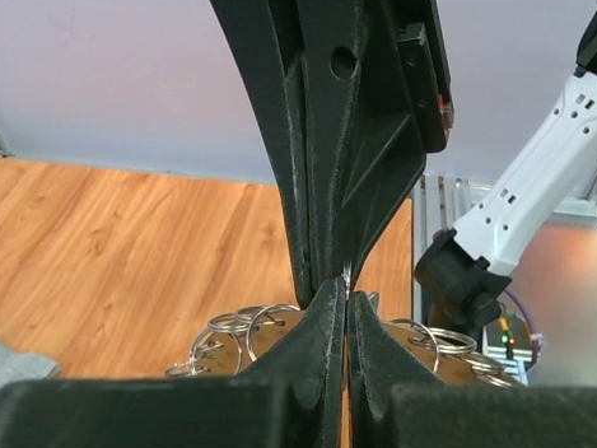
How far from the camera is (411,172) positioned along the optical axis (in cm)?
19.3

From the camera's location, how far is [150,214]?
2.449 ft

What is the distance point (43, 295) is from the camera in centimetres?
64.0

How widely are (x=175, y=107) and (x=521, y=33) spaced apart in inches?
20.39

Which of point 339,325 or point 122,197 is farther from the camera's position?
point 122,197

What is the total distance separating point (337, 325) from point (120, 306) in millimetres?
570

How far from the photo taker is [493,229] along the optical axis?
45.9cm

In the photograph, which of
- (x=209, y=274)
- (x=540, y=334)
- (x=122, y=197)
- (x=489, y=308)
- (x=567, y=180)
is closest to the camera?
(x=567, y=180)

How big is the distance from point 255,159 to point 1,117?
424 mm

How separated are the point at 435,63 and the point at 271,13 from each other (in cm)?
6.5

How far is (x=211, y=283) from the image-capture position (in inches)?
25.58

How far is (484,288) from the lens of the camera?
47.3 centimetres

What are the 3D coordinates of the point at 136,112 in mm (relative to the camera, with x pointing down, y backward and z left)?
(-176, -819, 255)

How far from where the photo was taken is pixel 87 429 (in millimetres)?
34

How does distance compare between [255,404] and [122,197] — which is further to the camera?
[122,197]

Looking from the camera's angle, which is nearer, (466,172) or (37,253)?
(37,253)

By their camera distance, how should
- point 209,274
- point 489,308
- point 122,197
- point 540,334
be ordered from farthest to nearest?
point 122,197 → point 209,274 → point 540,334 → point 489,308

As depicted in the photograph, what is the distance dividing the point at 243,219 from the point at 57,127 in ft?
1.232

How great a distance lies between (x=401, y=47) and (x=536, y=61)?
1.928 ft

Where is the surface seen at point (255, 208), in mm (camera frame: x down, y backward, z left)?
(-23, -755, 63)

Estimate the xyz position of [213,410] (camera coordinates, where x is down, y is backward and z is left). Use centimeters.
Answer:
(1.3, -3.4, 0.6)

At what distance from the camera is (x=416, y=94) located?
0.179 metres

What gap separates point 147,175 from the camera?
2.678 feet
